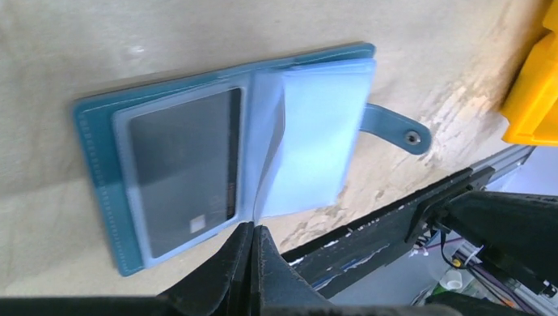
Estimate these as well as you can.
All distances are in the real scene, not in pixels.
What is the direct line distance between the spot at pixel (470,134) and the spot at pixel (166,20)? Use a full sentence. Answer: The direct distance between the spot at pixel (470,134) and the spot at pixel (166,20) works out to 39.1 cm.
Tell me how far it is between the spot at pixel (74,40) and the spot at pixel (430,187). Use a full sentence. Answer: The direct distance between the spot at pixel (74,40) and the spot at pixel (430,187) works out to 41.8 cm.
Quick one: the spot at pixel (430,187) nearer the lens than the spot at pixel (391,194)? Return a boolean. Answer: false
Tell me which of the spot at pixel (58,147) and the spot at pixel (470,134) is more distant from the lens. Use a full sentence. Answer: Given the spot at pixel (58,147) and the spot at pixel (470,134), the farther one from the lens is the spot at pixel (470,134).
